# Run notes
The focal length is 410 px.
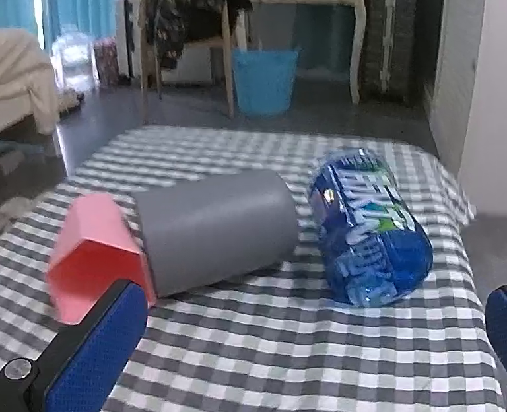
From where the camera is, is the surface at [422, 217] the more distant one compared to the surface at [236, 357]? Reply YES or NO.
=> YES
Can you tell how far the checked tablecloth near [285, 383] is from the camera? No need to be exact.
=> 21 cm
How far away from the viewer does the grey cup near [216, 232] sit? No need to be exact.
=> 25 cm
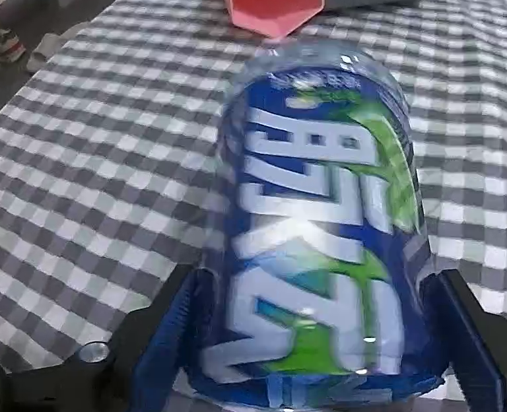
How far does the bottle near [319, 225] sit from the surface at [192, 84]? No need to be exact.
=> 16 cm
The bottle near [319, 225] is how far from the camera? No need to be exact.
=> 9 cm
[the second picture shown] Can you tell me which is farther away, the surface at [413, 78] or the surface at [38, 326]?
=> The surface at [413, 78]
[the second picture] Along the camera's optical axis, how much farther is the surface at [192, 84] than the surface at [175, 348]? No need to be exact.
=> 13 cm
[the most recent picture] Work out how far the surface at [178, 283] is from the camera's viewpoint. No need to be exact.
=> 10 cm
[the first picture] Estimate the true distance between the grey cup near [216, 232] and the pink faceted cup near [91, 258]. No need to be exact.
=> 8 cm
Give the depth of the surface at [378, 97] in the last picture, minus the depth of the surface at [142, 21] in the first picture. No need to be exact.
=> -166 cm
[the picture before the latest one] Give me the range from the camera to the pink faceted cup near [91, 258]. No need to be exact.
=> 22 cm
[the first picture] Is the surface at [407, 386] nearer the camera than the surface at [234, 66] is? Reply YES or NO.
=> YES
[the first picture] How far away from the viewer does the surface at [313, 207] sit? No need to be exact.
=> 28 cm
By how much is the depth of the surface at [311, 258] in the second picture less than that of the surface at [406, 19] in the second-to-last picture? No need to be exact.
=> 181 cm
